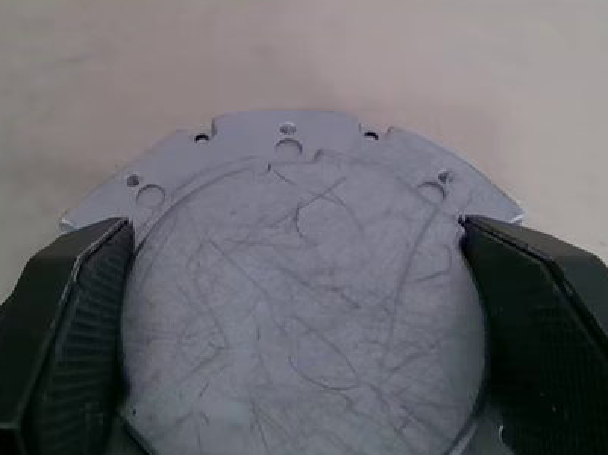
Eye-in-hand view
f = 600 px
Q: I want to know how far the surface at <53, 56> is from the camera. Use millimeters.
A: Roughly 146 millimeters from the viewpoint.
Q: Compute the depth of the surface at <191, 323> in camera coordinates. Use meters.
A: The surface at <191, 323> sits about 0.088 meters away.
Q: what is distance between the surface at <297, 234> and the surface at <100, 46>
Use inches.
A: My estimate is 3.5 inches.
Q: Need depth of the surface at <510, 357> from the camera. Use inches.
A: 3.4 inches.
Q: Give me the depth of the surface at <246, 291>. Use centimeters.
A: Maybe 9.1 centimeters.
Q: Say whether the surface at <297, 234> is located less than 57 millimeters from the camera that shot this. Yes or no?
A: no
